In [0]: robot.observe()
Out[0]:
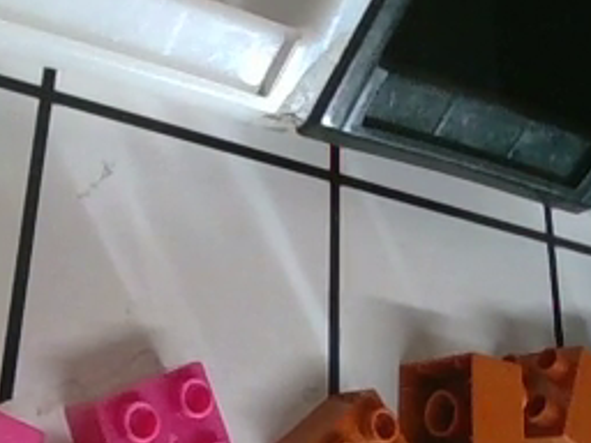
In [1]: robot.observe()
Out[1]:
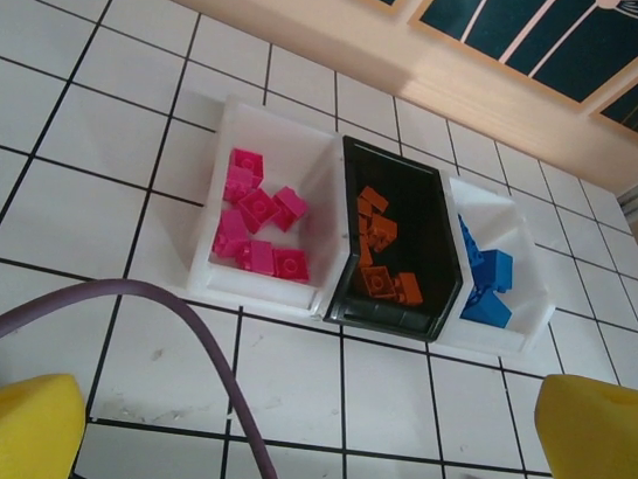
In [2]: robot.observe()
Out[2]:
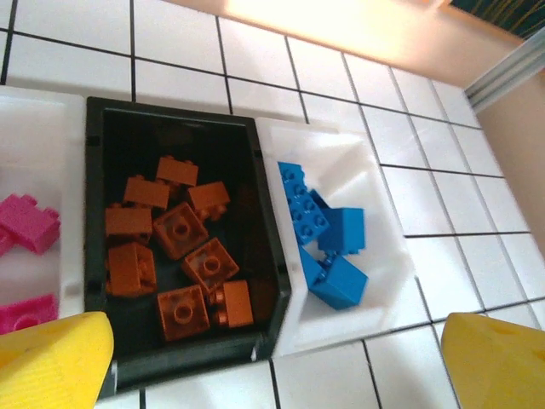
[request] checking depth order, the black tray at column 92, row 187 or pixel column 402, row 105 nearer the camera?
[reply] the black tray at column 92, row 187
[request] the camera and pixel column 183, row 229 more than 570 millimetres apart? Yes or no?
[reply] no
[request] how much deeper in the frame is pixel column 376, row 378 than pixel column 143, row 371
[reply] 111 millimetres
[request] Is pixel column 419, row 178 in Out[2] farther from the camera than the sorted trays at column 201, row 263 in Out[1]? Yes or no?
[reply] yes
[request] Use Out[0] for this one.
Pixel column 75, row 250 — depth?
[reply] 239 millimetres
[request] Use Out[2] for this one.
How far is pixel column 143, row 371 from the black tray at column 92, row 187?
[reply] 113 millimetres
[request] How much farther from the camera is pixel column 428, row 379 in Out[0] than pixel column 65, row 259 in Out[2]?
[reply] 117 millimetres
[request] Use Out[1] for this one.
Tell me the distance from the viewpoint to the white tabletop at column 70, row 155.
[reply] 397 millimetres
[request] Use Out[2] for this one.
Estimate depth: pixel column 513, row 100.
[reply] 631 millimetres
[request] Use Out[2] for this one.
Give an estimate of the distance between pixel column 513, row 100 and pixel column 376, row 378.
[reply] 602 millimetres
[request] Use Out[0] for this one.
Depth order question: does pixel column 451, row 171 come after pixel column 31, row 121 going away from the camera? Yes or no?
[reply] yes
